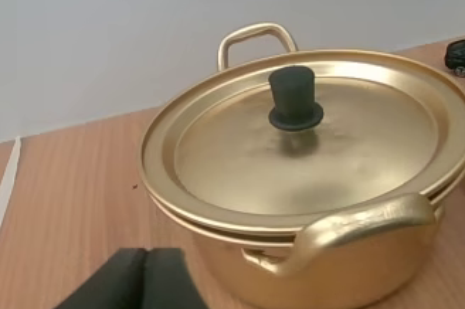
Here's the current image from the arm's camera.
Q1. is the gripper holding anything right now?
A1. no, it doesn't look like it's holding anything.

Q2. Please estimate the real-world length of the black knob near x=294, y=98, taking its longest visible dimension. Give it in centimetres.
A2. It's about 3.3 cm long.

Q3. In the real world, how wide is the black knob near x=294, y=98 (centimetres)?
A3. Around 2.1 cm, I'd say.

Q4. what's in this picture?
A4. a shiny gold-colored pot with two handles and a black-knobbed lid sits on a wooden surface by a pale wall, with a blurry dark shape at the bottom edge.

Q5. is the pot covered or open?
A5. it's covered, with the lid sitting on top.

